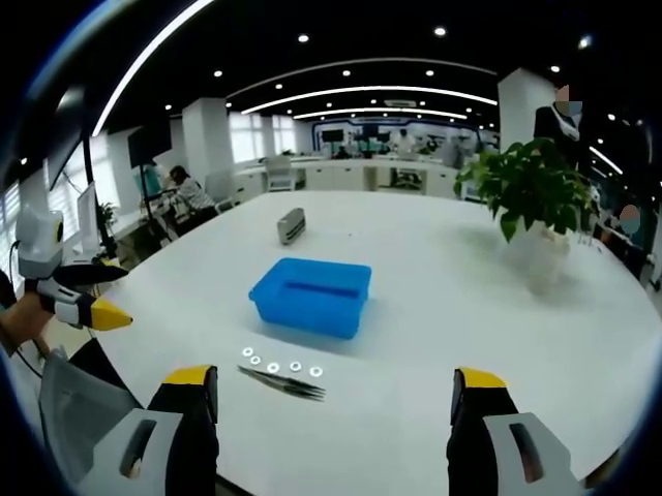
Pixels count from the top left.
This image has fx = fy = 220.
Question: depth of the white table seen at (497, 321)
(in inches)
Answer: 11.2 in.

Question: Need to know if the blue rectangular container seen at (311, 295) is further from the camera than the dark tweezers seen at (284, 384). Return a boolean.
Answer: True

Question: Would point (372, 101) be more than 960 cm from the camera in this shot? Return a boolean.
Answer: False

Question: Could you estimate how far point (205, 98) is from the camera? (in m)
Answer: 2.625 m.

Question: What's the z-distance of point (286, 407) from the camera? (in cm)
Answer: 21.0 cm.

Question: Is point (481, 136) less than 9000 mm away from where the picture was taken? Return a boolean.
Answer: True

